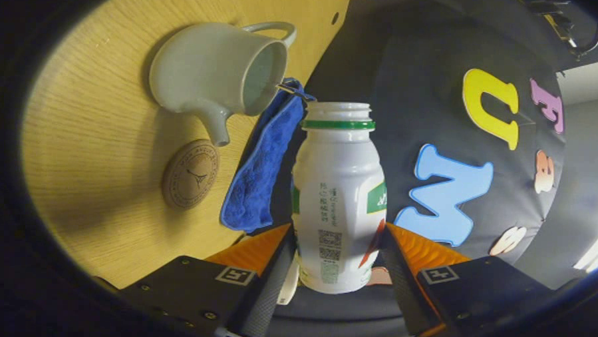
what depth is the spot at pixel (444, 204) at
[a] 164 mm
[b] 487 mm
[c] 283 mm
[b] 487 mm
what depth is the spot at pixel (426, 278) at
[a] 113 mm
[b] 62 mm
[b] 62 mm
what depth is the spot at pixel (331, 216) at
[a] 68 mm
[b] 43 mm
[c] 172 mm
[d] 108 mm
[d] 108 mm
what depth is the spot at pixel (438, 96) at
[a] 913 mm
[b] 435 mm
[b] 435 mm
